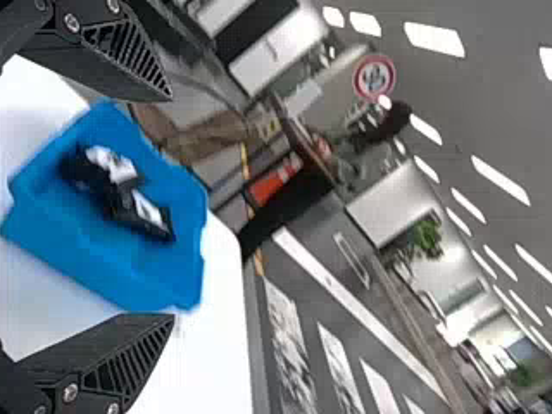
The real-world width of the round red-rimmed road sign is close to 0.4 m.
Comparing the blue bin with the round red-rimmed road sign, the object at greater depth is the round red-rimmed road sign.
